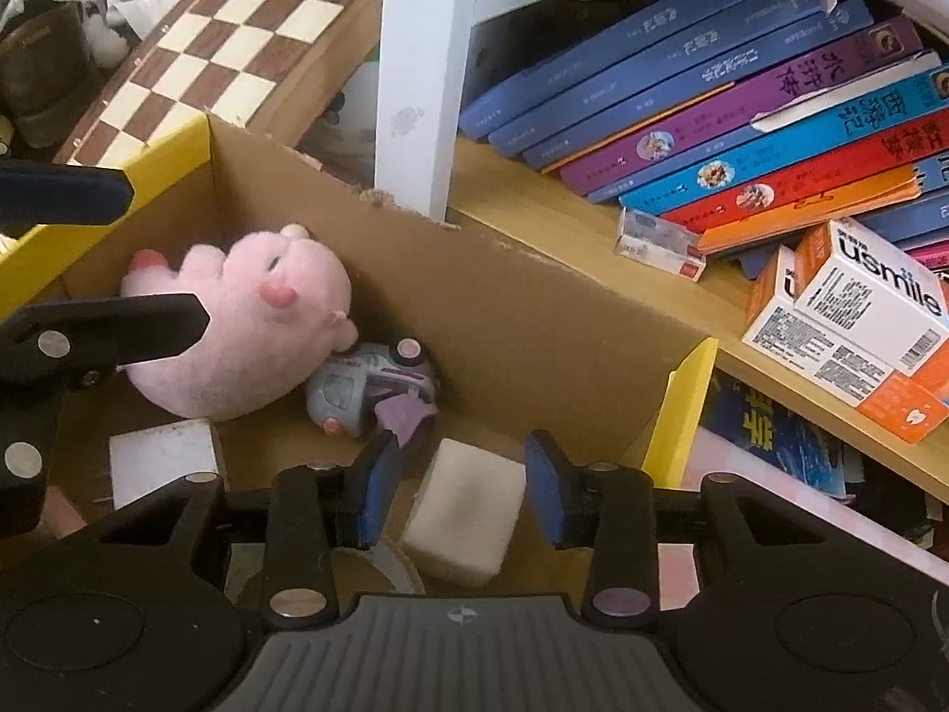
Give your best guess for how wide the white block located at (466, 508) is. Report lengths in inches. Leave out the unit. 1.6
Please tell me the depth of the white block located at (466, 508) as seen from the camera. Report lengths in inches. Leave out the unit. 8.3
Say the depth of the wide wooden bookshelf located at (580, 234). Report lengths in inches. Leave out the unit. 12.6
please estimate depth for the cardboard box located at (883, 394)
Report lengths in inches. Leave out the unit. 9.5
